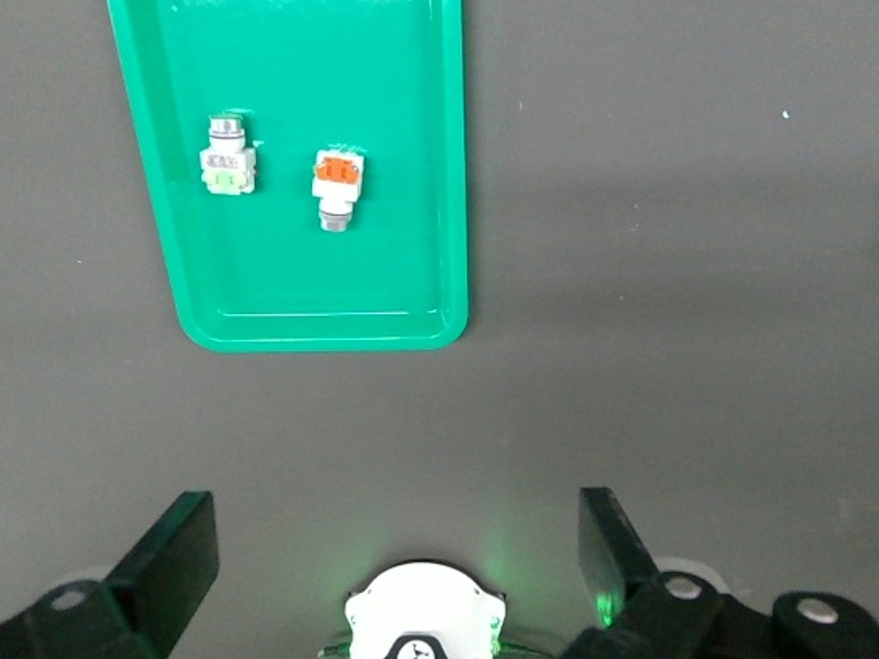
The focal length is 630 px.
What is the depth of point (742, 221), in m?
0.540
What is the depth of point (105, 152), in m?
0.543
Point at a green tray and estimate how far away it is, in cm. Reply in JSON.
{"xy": [329, 42], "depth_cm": 49.8}
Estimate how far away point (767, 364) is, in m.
0.595
